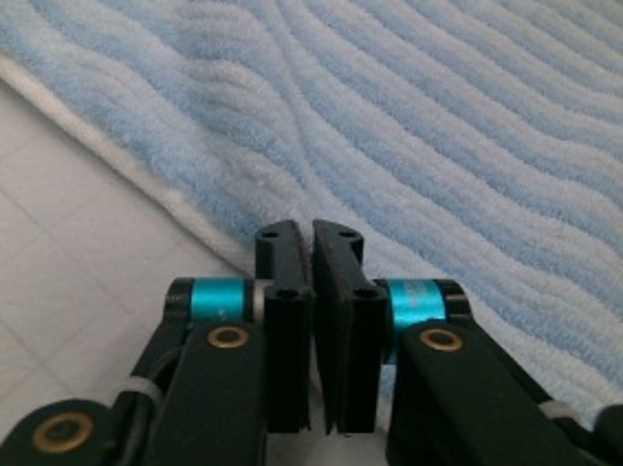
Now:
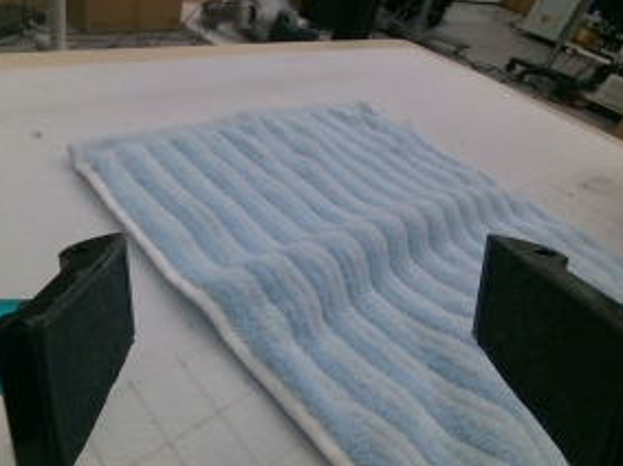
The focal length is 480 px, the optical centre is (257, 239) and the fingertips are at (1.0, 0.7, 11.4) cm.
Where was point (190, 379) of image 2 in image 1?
out of view
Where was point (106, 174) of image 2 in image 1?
out of view
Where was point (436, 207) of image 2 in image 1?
out of view
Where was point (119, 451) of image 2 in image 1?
out of view
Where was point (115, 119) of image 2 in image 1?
out of view
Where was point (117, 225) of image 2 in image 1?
out of view
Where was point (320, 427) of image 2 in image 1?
[18, 68]
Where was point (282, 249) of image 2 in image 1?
out of view
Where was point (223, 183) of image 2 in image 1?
out of view
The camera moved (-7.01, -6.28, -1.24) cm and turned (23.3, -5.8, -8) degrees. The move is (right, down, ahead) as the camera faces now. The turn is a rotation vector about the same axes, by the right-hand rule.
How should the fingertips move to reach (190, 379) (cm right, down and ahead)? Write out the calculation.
Match in image 1: out of view, so can't triangulate
Estimated depth ≈ 16.9 cm
Right of the camera = (x - centre x) × depth / focal length = (190 - 257) × 16.9 / 480 = -2.4 cm
Down from the camera = (y - centre y) × depth / focal length = (379 - 239) × 16.9 / 480 = 4.9 cm
From the fingertips = (right, down, depth) - fingertips = (-2.4, 4.9, 16.9) - (1.0, 0.7, 11.4) = (-3.4, 4.2, 5.5) cm
Between the fingers? no
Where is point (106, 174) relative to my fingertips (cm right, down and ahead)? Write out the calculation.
Match in image 1: out of view, so can't triangulate
Estimated depth ≈ 25.6 cm
Right of the camera = (x - centre x) × depth / focal length = (106 - 257) × 25.6 / 480 = -8.1 cm
Down from the camera = (y - centre y) × depth / focal length = (174 - 239) × 25.6 / 480 = -3.5 cm
From the fingertips = (right, down, depth) - fingertips = (-8.1, -3.5, 25.6) - (1.0, 0.7, 11.4) = (-9.1, -4.2, 14.2) cm
Between the fingers? no
